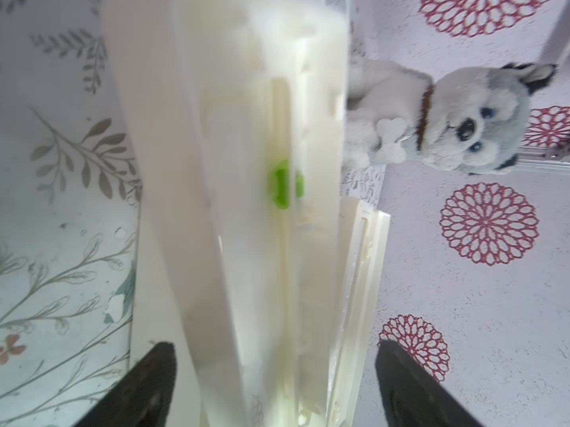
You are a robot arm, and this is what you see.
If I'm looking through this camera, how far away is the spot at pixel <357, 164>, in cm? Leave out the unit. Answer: 37.0
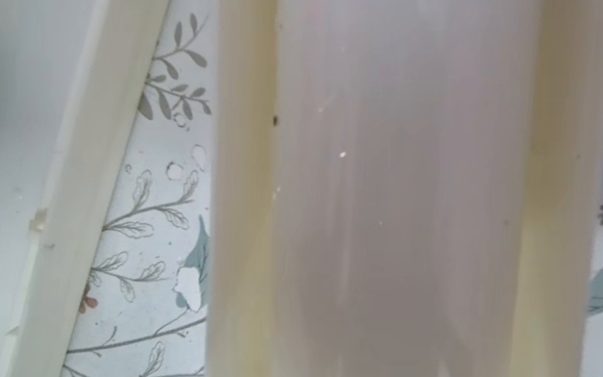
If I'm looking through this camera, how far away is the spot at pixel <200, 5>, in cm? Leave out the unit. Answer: 17.5
